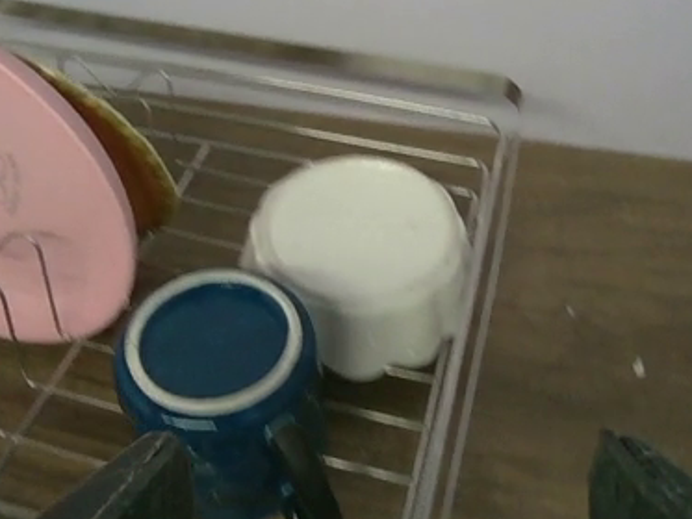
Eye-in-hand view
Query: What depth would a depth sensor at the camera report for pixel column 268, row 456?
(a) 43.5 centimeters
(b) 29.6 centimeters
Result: b
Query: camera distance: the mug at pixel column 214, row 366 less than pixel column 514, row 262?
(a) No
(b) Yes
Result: b
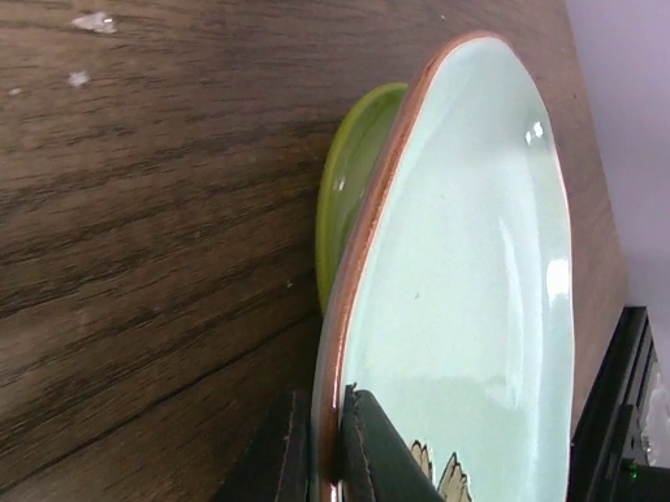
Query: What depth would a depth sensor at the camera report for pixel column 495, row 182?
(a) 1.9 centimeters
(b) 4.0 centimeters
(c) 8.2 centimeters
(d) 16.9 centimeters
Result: d
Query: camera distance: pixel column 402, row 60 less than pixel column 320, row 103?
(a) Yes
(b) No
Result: b
